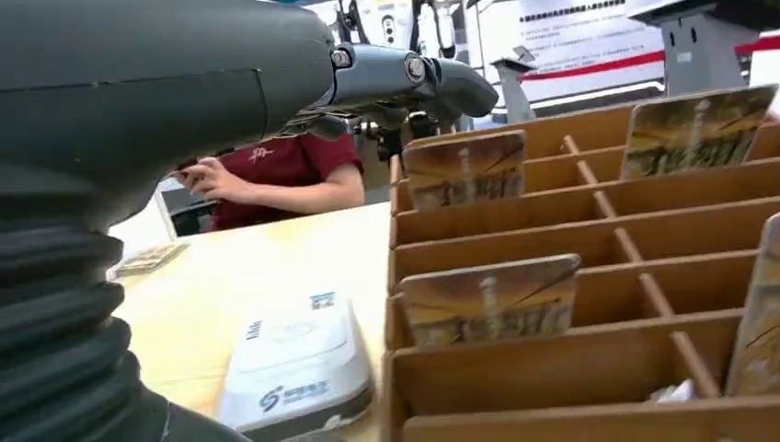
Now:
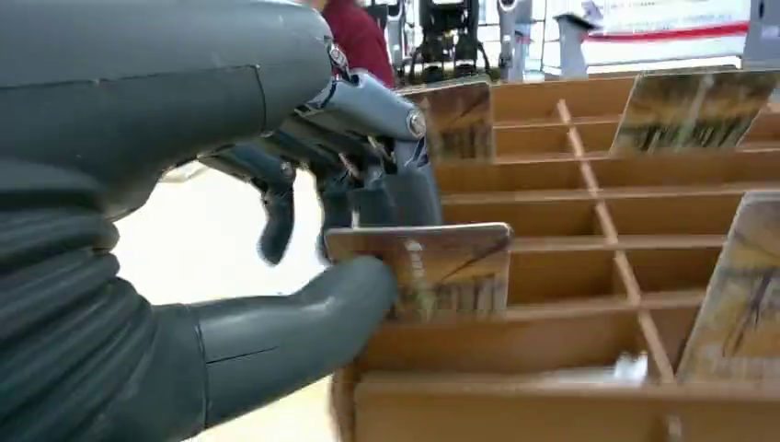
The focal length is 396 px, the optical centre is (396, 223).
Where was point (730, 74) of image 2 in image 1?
[722, 95]
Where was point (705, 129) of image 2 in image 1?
[710, 148]
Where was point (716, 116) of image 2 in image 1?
[717, 135]
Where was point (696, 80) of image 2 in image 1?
[692, 104]
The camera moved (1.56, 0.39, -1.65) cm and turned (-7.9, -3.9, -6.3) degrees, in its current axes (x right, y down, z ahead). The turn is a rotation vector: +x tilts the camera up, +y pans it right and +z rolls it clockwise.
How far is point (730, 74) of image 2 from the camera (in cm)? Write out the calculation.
In image 1: (722, 95)
Lens distortion: small
With the camera's turn undone = (722, 95) rotated by (7.9, 3.9, 6.3) degrees = (806, 64)
Shift in x = 806 - 730 = 76 px
Pixels from centre = 806 - 396 = 410 px
Depth = (focal length * move right - pixels from centre * move ahead) / shift = (396 * 1.56 - 410 * (-1.65)) / 76 = (617.76 - (-676.5)) / 76 = 1294.26 / 76 = 17.0 cm
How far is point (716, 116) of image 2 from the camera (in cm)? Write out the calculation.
In image 1: (717, 135)
Lens distortion: small
With the camera's turn undone = (717, 135) rotated by (7.9, 3.9, 6.3) degrees = (789, 110)
Shift in x = 789 - 716 = 73 px
Pixels from centre = 789 - 396 = 393 px
Depth = (focal length * move right - pixels from centre * move ahead) / shift = (396 * 1.56 - 393 * (-1.65)) / 73 = (617.76 - (-648.45)) / 73 = 1266.21 / 73 = 17.3 cm
